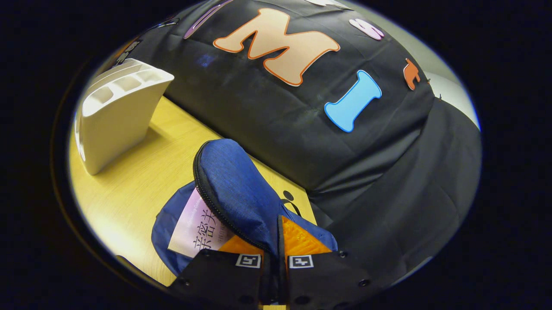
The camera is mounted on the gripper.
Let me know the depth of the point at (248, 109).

18.0 inches.

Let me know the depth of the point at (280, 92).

16.8 inches.

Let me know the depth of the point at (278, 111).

18.3 inches.

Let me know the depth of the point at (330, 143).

21.0 inches.

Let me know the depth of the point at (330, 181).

25.1 inches.

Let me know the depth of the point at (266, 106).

17.9 inches.

